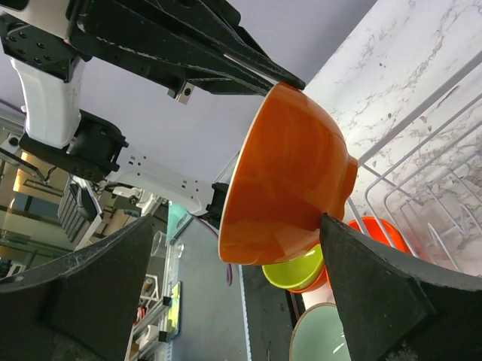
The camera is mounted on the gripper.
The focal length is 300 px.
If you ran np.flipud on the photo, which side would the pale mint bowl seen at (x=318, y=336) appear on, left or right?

right

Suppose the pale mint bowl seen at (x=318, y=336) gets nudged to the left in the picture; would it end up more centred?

yes

